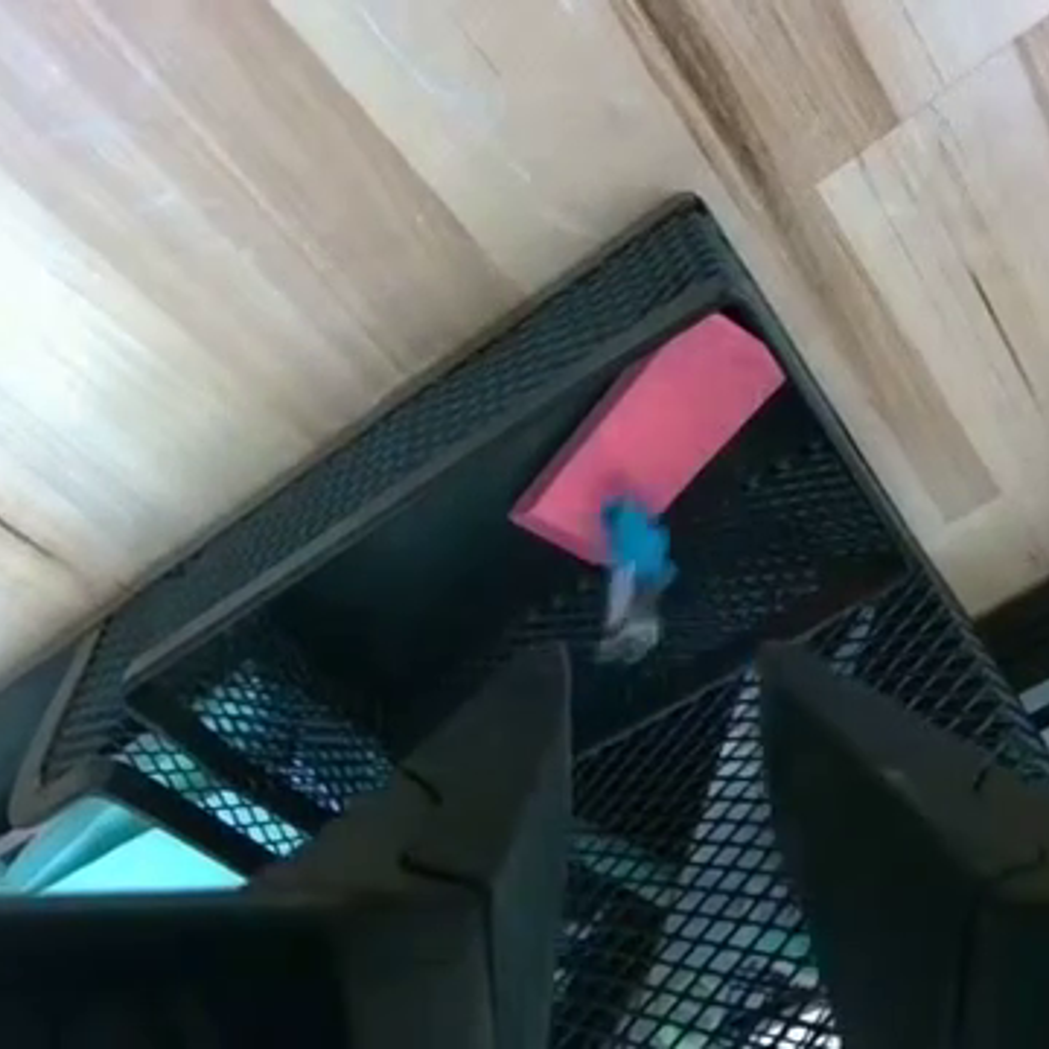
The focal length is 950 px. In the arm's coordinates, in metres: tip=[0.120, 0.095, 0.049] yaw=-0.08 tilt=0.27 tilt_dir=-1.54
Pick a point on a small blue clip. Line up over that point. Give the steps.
Small blue clip: pixel (630, 546)
Where the gripper would land: (652, 453)
Gap right in the image ≈ -0.003 m
Gap up in the image ≈ -0.014 m
Image right, in the arm's axes = (cos(yaw), sin(yaw)) = (cos(-0.08), sin(-0.08)) = (0.997, -0.080)
Image up, in the arm's axes = (-sin(yaw), cos(yaw)) = (0.080, 0.997)
Move = gap right · image right + gap up · image up = -0.003 · (0.997, -0.080) + (-0.014) · (0.080, 0.997) = (-0.004, -0.014) m
Goal = tip + move = (0.120, 0.095) + (-0.004, -0.014) = (0.116, 0.081) m
Distance to move = √((-0.004)² + (-0.014)²) = 0.015 m
Lined up before moving (within 0.02 m)? 0.015 < 0.02, so yes
